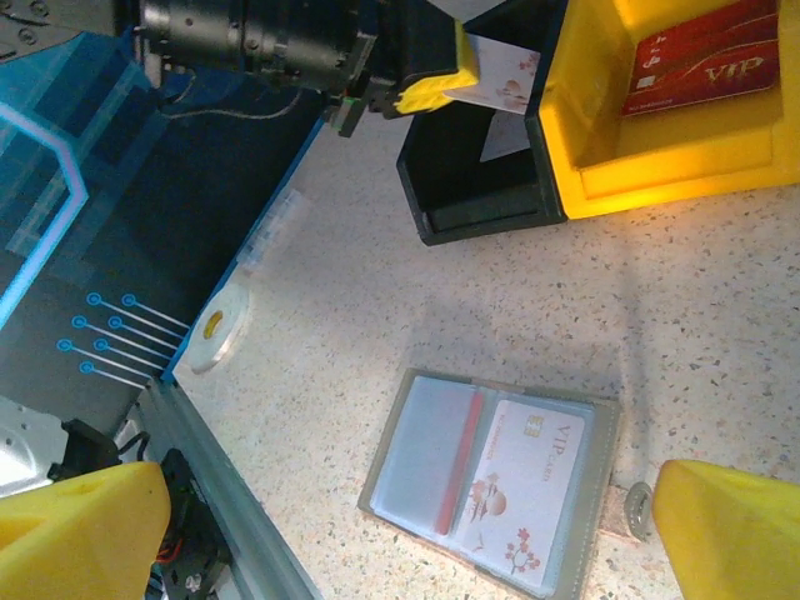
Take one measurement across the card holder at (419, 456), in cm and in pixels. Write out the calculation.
Actual size ≈ 10.0 cm
Opposite edges: (467, 561), (507, 385)
Size in the image = √((507 − 467)² + (561 − 385)²) = 180 px
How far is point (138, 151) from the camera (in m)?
0.67
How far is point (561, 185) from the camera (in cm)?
29.0
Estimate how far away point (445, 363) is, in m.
0.35
